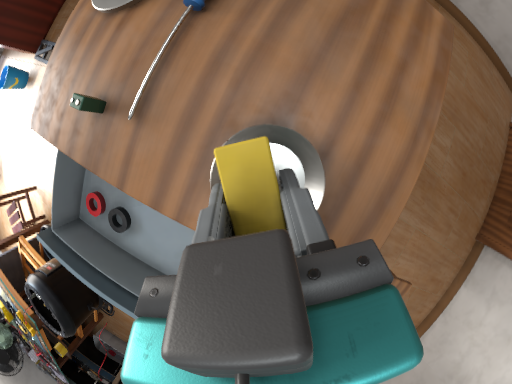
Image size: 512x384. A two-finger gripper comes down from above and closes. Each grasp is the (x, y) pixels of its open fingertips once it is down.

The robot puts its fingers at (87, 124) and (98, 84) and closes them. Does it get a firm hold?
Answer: Yes

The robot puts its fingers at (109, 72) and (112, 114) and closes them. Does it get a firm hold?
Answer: No

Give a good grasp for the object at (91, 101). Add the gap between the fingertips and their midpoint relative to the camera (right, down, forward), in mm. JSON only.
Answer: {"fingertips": [[86, 119], [97, 89]], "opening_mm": 40, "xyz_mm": [-205, -109, 190]}

